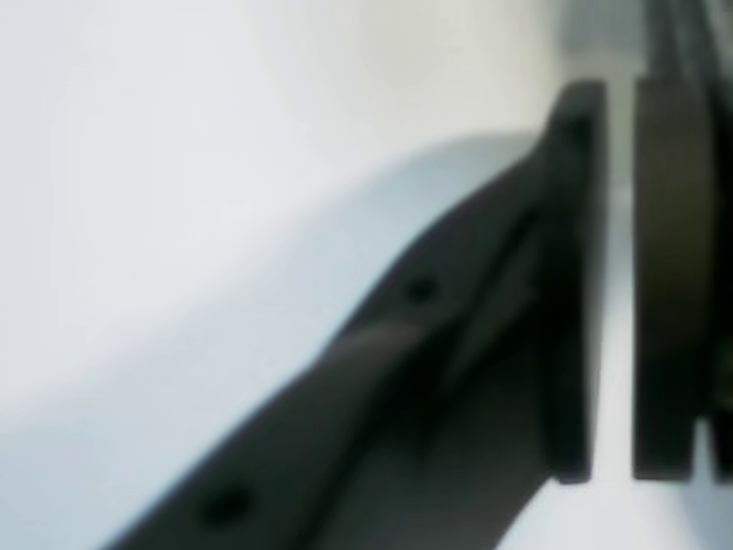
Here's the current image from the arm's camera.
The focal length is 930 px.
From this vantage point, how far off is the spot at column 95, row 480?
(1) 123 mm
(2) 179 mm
2
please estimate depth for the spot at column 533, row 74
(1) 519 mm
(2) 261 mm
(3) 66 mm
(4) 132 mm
4
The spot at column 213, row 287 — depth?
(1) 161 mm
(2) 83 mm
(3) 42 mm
1
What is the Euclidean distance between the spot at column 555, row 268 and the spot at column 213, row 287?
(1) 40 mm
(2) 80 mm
2
